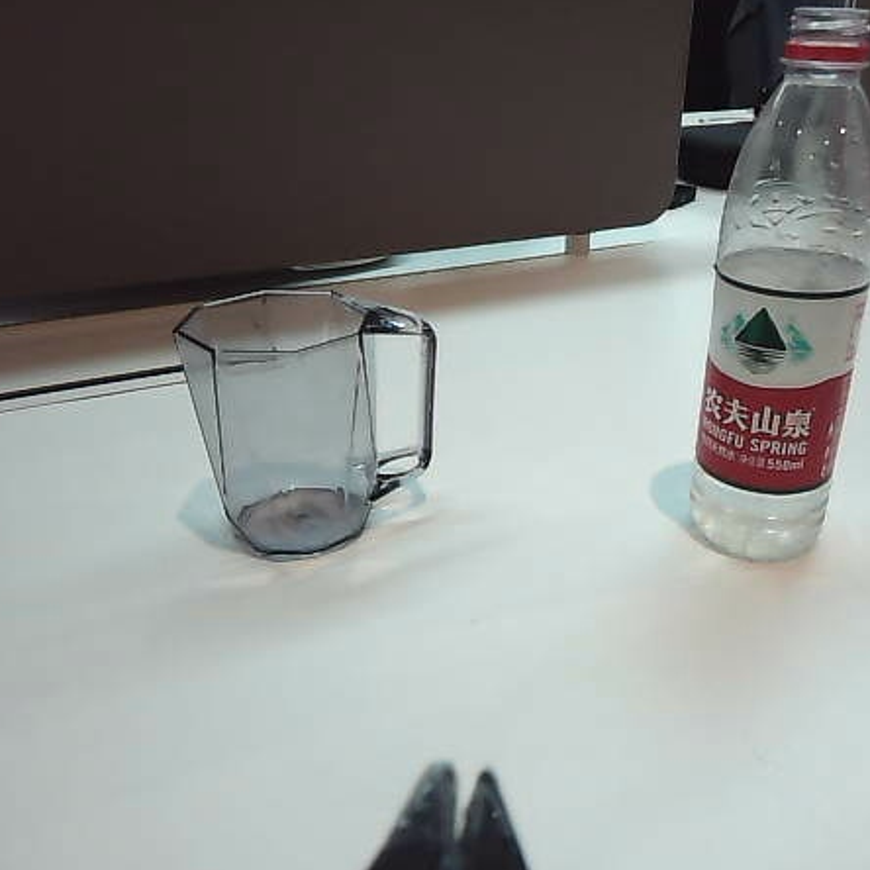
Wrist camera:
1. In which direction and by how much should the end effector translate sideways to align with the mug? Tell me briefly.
10.2 cm to the left to line up with the mug.
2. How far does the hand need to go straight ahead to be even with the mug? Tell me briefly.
26.7 cm forward.
